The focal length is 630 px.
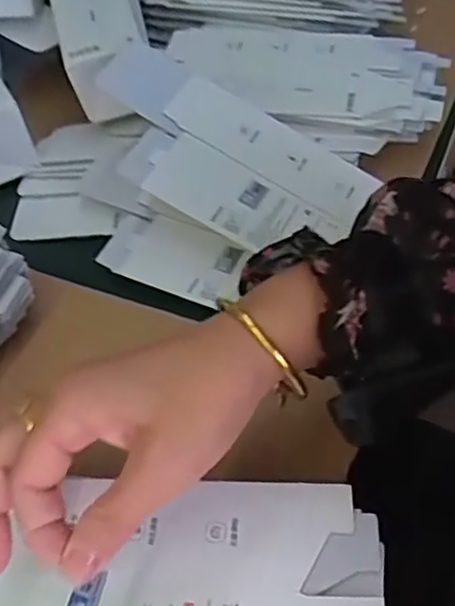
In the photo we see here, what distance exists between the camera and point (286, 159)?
49.1 cm

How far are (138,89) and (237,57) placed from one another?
5.83 inches

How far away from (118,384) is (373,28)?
48.7 cm

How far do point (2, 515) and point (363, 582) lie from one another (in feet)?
0.577

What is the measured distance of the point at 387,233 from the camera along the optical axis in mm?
307

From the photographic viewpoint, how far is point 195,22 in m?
0.660

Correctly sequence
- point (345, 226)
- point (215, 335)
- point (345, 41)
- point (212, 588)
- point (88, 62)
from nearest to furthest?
point (215, 335) < point (212, 588) < point (345, 226) < point (88, 62) < point (345, 41)

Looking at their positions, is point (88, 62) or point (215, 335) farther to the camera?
point (88, 62)

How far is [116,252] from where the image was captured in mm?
486

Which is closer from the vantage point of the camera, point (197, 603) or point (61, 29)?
point (197, 603)

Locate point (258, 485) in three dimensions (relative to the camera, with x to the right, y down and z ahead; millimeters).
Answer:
(17, 99, 335)

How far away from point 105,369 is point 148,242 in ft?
0.744

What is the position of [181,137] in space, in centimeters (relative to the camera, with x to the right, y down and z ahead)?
(-3.3, -12.2, 48.4)

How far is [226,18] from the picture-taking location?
637 millimetres

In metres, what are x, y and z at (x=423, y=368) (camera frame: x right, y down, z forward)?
(0.103, 0.034, 0.323)

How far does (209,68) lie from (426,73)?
0.665ft

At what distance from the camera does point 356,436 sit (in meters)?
0.308

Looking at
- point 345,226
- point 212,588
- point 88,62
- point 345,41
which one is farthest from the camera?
point 345,41

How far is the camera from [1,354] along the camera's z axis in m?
0.440

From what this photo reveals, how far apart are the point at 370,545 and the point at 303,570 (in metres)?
0.037

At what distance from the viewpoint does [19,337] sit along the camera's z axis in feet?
1.472

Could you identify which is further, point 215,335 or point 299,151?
point 299,151

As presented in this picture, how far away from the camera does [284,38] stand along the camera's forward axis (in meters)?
0.606
